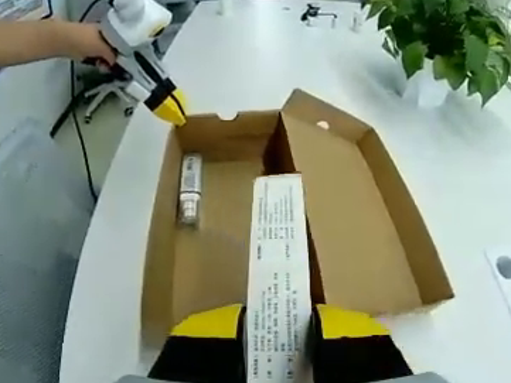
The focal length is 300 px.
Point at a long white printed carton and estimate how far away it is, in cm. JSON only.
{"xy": [279, 289], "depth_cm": 11.9}
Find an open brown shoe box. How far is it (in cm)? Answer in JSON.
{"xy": [208, 252], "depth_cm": 34.7}
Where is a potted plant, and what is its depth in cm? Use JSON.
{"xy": [442, 27], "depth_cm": 46.8}
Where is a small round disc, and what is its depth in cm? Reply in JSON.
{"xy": [507, 269], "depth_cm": 33.0}
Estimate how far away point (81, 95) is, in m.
1.96
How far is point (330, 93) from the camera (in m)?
0.64
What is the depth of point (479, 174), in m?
0.48
